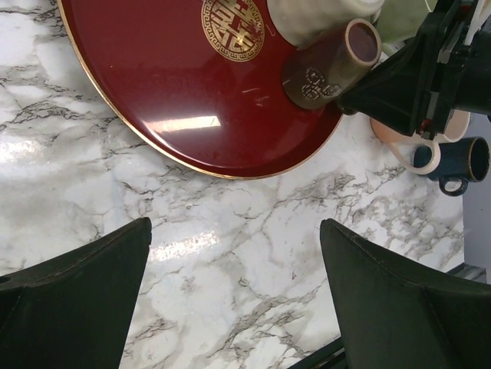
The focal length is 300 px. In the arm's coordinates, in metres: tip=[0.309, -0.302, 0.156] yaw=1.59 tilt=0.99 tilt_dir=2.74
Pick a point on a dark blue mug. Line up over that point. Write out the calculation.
Dark blue mug: at (464, 163)
Where the gripper would land: (158, 208)
Error right in the image ~ 0.391 m
Error up in the image ~ 0.049 m
Image right, in the arm's axes = (cos(yaw), sin(yaw)) = (cos(1.59), sin(1.59)) = (-0.019, 1.000)
Image up, in the arm's axes = (-sin(yaw), cos(yaw)) = (-1.000, -0.019)
Move = error right * image right + error up * image up = 0.391 * (-0.019, 1.000) + 0.049 * (-1.000, -0.019) = (-0.056, 0.390) m
Goal = tip + move = (0.309, -0.302) + (-0.056, 0.390) = (0.253, 0.088) m
Distance to move = sqrt((-0.056)**2 + 0.390**2) = 0.394 m
Lined up to begin with (within 0.02 m)? 0.394 >= 0.02, so no
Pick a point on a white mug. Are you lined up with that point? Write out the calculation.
White mug: at (299, 19)
Where the gripper would land: (158, 208)
Error right in the image ~ 0.127 m
Error up in the image ~ 0.182 m
Image right, in the arm's axes = (cos(yaw), sin(yaw)) = (cos(1.59), sin(1.59)) = (-0.019, 1.000)
Image up, in the arm's axes = (-sin(yaw), cos(yaw)) = (-1.000, -0.019)
Move = error right * image right + error up * image up = 0.127 * (-0.019, 1.000) + 0.182 * (-1.000, -0.019) = (-0.184, 0.124) m
Goal = tip + move = (0.309, -0.302) + (-0.184, 0.124) = (0.125, -0.178) m
Distance to move = sqrt((-0.184)**2 + 0.124**2) = 0.222 m
Lined up (within 0.02 m)? 0.222 >= 0.02, so no
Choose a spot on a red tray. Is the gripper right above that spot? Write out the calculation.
Red tray: at (186, 69)
Where the gripper would land: (158, 208)
Error right in the image ~ 0.024 m
Error up in the image ~ 0.125 m
Image right, in the arm's axes = (cos(yaw), sin(yaw)) = (cos(1.59), sin(1.59)) = (-0.019, 1.000)
Image up, in the arm's axes = (-sin(yaw), cos(yaw)) = (-1.000, -0.019)
Move = error right * image right + error up * image up = 0.024 * (-0.019, 1.000) + 0.125 * (-1.000, -0.019) = (-0.125, 0.022) m
Goal = tip + move = (0.309, -0.302) + (-0.125, 0.022) = (0.184, -0.280) m
Distance to move = sqrt((-0.125)**2 + 0.022**2) = 0.127 m
Lined up (within 0.02 m)? 0.127 >= 0.02, so no
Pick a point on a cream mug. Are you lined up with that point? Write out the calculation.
Cream mug: at (457, 126)
Where the gripper would land: (158, 208)
Error right in the image ~ 0.350 m
Error up in the image ~ 0.093 m
Image right, in the arm's axes = (cos(yaw), sin(yaw)) = (cos(1.59), sin(1.59)) = (-0.019, 1.000)
Image up, in the arm's axes = (-sin(yaw), cos(yaw)) = (-1.000, -0.019)
Move = error right * image right + error up * image up = 0.350 * (-0.019, 1.000) + 0.093 * (-1.000, -0.019) = (-0.100, 0.348) m
Goal = tip + move = (0.309, -0.302) + (-0.100, 0.348) = (0.209, 0.046) m
Distance to move = sqrt((-0.100)**2 + 0.348**2) = 0.362 m
Lined up (within 0.02 m)? 0.362 >= 0.02, so no
